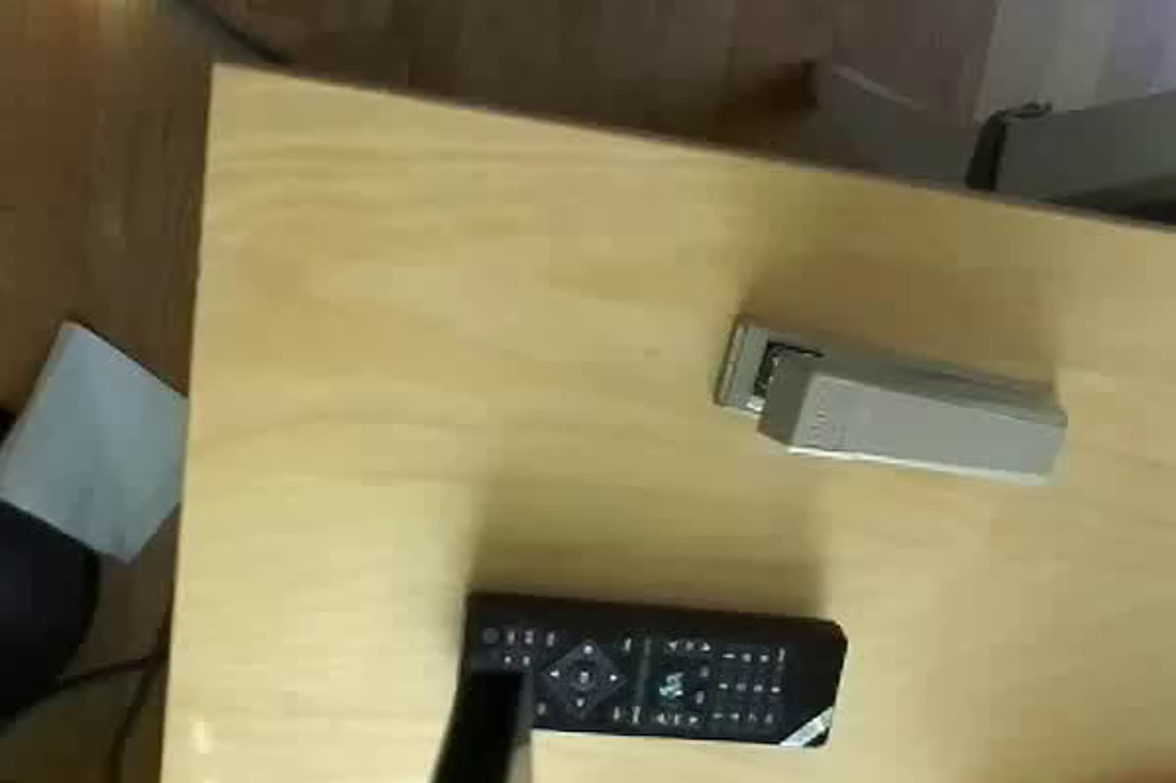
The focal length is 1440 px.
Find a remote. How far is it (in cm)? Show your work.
Pixel: (674, 674)
Endpoints: (463, 656), (837, 686)
Span in the image = sqrt((837 - 463)**2 + (686 - 656)**2) = 375 px
Physical span ~ 15.5 cm
Depth = focal length * physical span / span in the image = 1440 * 15.5 / 375 = 59.5 cm
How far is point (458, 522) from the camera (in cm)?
58.1
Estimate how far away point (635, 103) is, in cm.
126.8
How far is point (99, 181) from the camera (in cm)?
119.9
